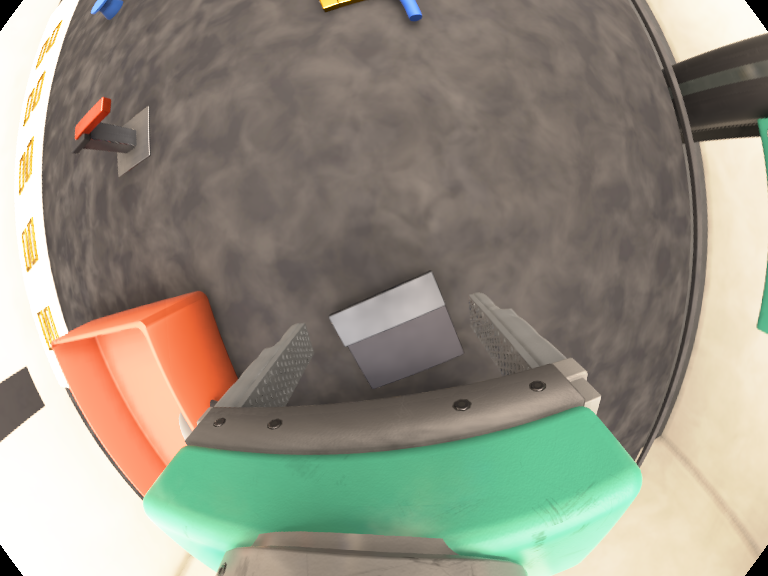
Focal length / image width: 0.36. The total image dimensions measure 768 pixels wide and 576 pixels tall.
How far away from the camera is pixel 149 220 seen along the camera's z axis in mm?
217

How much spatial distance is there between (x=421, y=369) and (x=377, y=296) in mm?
79

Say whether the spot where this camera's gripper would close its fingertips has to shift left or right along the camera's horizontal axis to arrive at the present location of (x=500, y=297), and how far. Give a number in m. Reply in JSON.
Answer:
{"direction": "right", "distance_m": 0.099}

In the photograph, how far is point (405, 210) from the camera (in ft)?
0.70

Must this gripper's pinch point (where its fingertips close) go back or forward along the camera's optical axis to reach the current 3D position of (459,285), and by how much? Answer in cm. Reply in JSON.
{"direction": "forward", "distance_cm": 4.2}

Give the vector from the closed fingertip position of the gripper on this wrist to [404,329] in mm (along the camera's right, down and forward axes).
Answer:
(14, 9, 44)

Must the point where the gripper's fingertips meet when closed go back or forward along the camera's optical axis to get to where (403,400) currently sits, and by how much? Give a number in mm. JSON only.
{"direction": "back", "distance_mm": 114}

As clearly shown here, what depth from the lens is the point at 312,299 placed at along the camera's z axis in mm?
233

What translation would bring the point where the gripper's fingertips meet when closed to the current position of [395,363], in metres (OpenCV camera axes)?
(0.007, 0.040, 0.052)

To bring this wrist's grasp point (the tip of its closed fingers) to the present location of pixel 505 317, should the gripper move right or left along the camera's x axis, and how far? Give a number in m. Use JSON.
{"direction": "right", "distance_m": 0.058}

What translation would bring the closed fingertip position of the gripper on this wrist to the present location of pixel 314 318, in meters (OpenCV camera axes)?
(-0.063, 0.001, 0.053)

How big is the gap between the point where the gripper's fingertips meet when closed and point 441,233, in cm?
8.7

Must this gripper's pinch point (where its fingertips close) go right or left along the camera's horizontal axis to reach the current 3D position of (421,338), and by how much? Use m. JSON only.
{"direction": "right", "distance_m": 0.029}

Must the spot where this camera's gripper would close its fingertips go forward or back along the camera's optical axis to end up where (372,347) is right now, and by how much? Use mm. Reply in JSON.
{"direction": "forward", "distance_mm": 49}

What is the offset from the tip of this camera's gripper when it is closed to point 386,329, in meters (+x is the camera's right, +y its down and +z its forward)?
(-0.001, 0.008, 0.037)

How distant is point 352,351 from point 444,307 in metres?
0.09

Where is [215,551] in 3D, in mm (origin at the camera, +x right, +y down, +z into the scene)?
(-36, 56, 32)

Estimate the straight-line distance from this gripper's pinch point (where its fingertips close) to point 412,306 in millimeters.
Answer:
39

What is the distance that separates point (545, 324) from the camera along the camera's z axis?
9.18 inches

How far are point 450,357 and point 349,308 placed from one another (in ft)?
0.32
